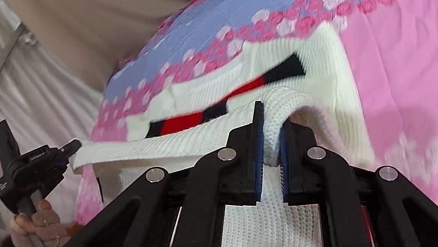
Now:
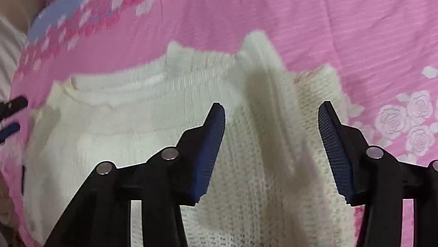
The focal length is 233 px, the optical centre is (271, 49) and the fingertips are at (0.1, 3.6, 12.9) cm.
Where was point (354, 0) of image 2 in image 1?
[405, 52]
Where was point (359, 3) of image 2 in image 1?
[409, 54]
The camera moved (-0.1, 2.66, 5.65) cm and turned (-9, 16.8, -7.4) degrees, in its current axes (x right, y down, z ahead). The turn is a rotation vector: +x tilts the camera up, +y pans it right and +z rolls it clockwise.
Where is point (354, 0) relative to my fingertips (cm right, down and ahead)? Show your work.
Same point in image 1: (405, 52)
Lens distortion: too large to triangulate
Estimated depth ~ 21.4 cm
Right of the camera ~ 8.2 cm
Down from the camera ~ -4.8 cm
From the fingertips = (right, down, depth) - fingertips = (8.2, -4.8, 21.4) - (0.1, 3.6, 12.9) = (8.1, -8.4, 8.5) cm
Would the fingertips close on that exact spot? no
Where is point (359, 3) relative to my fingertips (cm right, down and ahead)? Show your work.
Same point in image 1: (409, 54)
Lens distortion: too large to triangulate
Estimated depth ~ 21.1 cm
Right of the camera ~ 8.5 cm
Down from the camera ~ -4.5 cm
From the fingertips = (right, down, depth) - fingertips = (8.5, -4.5, 21.1) - (0.1, 3.6, 12.9) = (8.4, -8.1, 8.2) cm
Would the fingertips close on that exact spot? no
